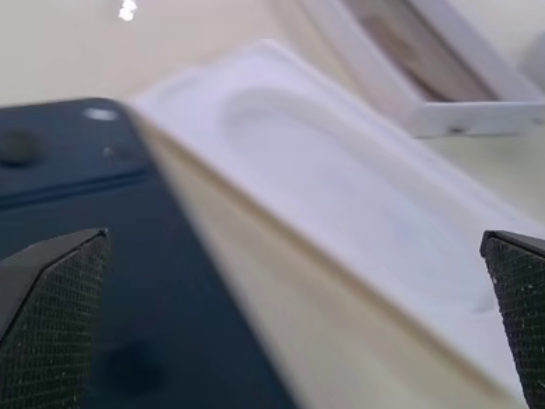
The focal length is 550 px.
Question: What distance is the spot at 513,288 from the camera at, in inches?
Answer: Close to 3.8 in.

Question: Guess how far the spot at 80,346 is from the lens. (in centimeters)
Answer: Depth: 8.7 cm.

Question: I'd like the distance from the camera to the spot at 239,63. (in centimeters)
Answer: I'd estimate 24.8 cm.

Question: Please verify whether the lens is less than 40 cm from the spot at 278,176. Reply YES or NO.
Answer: YES

